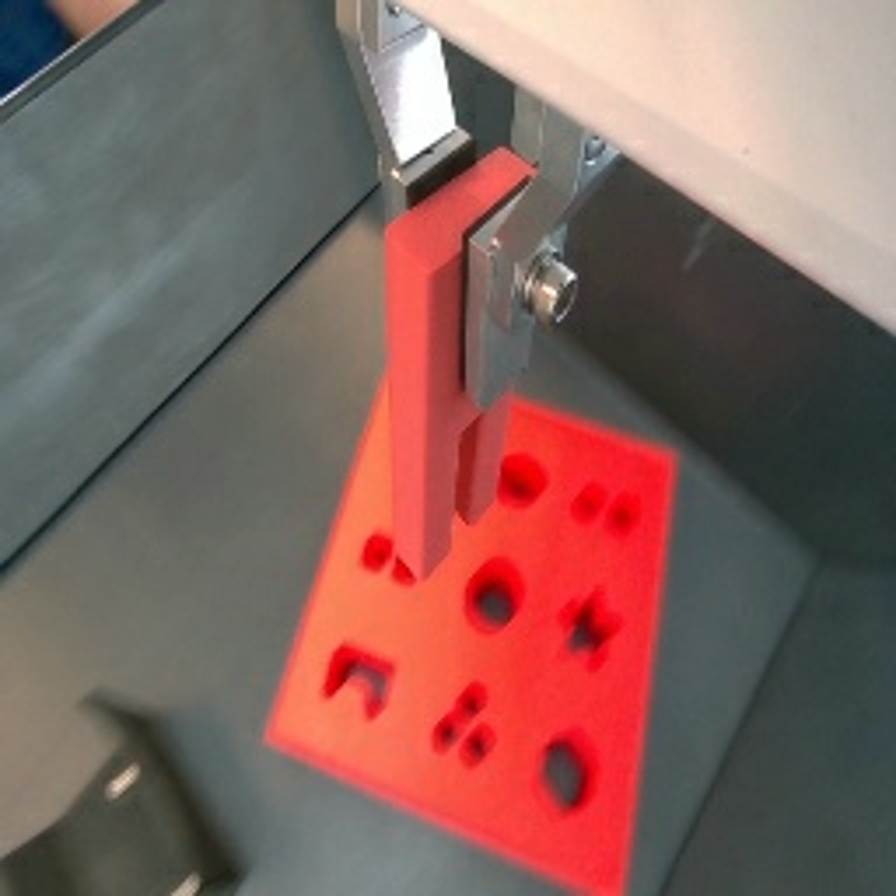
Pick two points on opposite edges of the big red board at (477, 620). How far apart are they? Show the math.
Physical span ≈ 23.1 cm
Edges: (320, 568), (648, 678)
Span in the image = √((648 - 320)² + (678 - 568)²) = 346 px
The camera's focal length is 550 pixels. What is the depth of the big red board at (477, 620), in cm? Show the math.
Distance from the camera = focal length · physical span / span in the image = 550 · 23.1 / 346 = 36.7 cm
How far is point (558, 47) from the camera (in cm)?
7.7
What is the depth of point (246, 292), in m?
0.531
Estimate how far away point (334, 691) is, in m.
0.378
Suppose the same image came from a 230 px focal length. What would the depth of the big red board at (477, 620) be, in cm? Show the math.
Distance from the camera = focal length · physical span / span in the image = 230 · 23.1 / 346 = 15.4 cm
